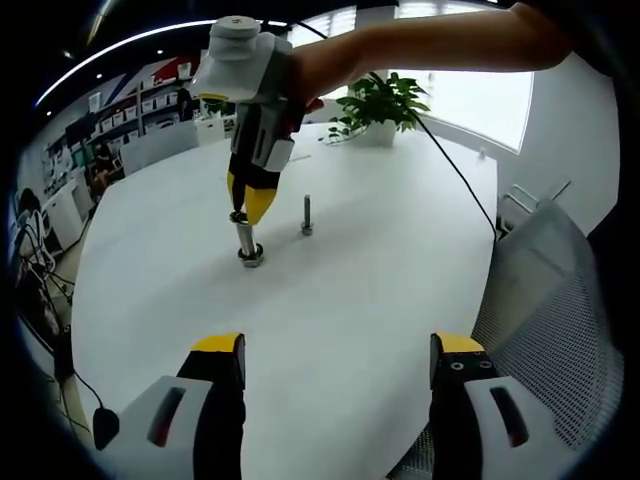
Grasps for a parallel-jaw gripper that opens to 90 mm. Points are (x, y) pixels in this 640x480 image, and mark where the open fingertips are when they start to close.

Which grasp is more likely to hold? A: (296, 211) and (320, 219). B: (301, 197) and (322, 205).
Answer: A

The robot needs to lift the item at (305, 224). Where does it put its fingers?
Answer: [[296, 215], [317, 215]]

